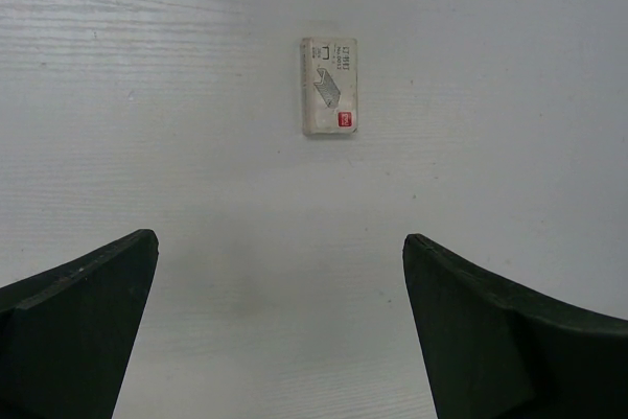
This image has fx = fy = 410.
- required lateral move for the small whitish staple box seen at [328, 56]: right
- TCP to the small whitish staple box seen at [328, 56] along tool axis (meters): 0.12
